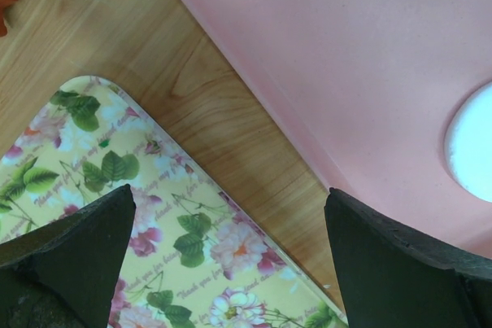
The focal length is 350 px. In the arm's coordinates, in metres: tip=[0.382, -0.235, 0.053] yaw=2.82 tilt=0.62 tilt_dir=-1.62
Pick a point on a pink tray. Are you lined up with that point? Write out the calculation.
Pink tray: pixel (361, 40)
Where the gripper would land if it went straight down: (242, 166)
Offset right in the image ~ 0.053 m
Offset up in the image ~ 0.064 m
Image right, in the arm's axes = (cos(yaw), sin(yaw)) = (cos(2.82), sin(2.82)) = (-0.949, 0.316)
Image up, in the arm's axes = (-sin(yaw), cos(yaw)) = (-0.316, -0.949)
Move = offset right * image right + offset up * image up = 0.053 * (-0.949, 0.316) + 0.064 * (-0.316, -0.949) = (-0.071, -0.044) m
Goal = tip + move = (0.382, -0.235) + (-0.071, -0.044) = (0.311, -0.279) m
Distance to move = sqrt((-0.071)**2 + (-0.044)**2) = 0.084 m
Lined up (within 0.02 m)? 0.084 >= 0.02, so no
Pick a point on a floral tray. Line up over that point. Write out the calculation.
Floral tray: pixel (212, 288)
Where the gripper would land if it went straight down: (242, 166)
Offset right in the image ~ -0.016 m
Offset up in the image ~ -0.078 m
Image right, in the arm's axes = (cos(yaw), sin(yaw)) = (cos(2.82), sin(2.82)) = (-0.949, 0.316)
Image up, in the arm's axes = (-sin(yaw), cos(yaw)) = (-0.316, -0.949)
Move = offset right * image right + offset up * image up = -0.016 * (-0.949, 0.316) + (-0.078) * (-0.316, -0.949) = (0.040, 0.069) m
Goal = tip + move = (0.382, -0.235) + (0.040, 0.069) = (0.422, -0.166) m
Distance to move = sqrt(0.040**2 + 0.069**2) = 0.080 m
Lined up to begin with (within 0.02 m)? 0.080 >= 0.02, so no
